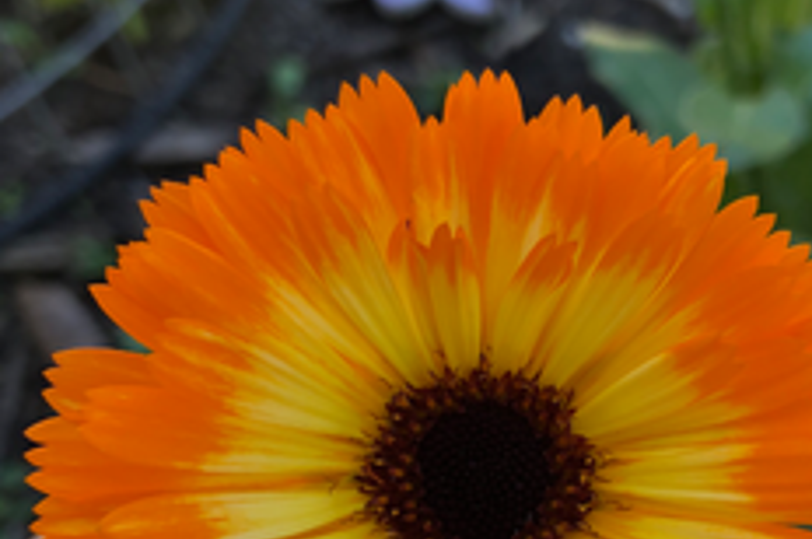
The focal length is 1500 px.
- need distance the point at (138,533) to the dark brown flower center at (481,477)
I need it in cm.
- About 3.4 centimetres apart.
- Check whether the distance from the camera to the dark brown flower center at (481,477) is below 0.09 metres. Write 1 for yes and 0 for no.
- 0
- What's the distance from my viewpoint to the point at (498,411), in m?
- Maybe 0.133 metres.
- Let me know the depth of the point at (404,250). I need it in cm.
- It's roughly 11.8 centimetres from the lens.
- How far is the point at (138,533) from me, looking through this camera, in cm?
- It's about 11.3 centimetres away.
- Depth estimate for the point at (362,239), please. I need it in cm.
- 11.8 centimetres from the camera.
